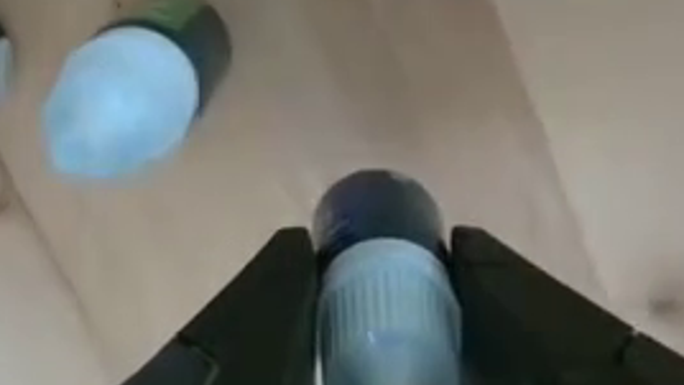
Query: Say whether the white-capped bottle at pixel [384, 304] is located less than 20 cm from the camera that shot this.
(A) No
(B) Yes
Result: B
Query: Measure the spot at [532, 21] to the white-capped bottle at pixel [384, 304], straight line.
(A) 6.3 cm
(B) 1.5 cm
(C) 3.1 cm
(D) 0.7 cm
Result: A
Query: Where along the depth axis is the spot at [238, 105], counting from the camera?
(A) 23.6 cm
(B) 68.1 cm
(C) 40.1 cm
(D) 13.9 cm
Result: D
